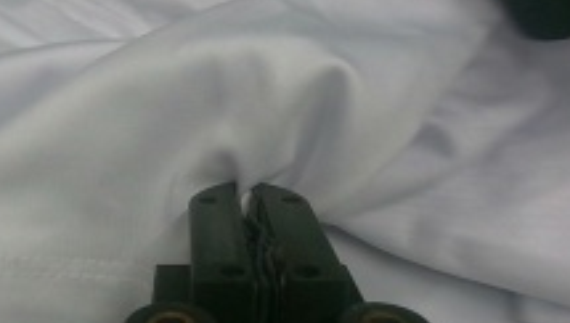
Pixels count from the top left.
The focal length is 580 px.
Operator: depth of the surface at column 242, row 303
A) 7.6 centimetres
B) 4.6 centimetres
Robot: A)
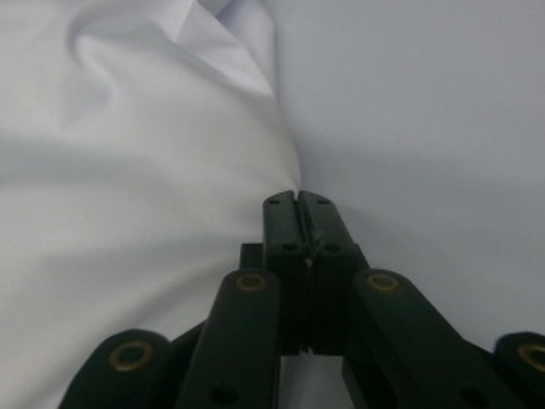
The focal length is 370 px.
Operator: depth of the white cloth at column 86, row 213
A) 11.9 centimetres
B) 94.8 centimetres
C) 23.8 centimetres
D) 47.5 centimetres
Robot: A)
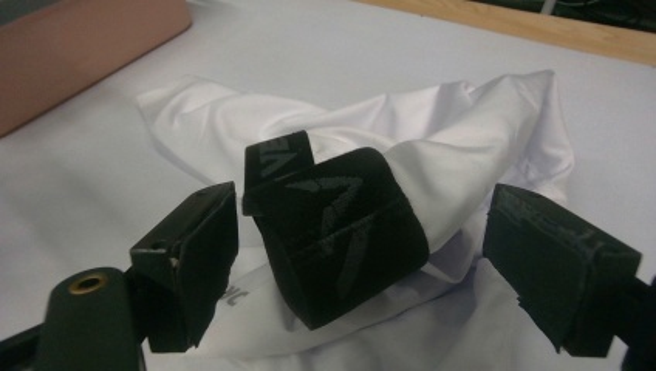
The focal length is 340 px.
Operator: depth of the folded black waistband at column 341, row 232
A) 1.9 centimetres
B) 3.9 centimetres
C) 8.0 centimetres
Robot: C)
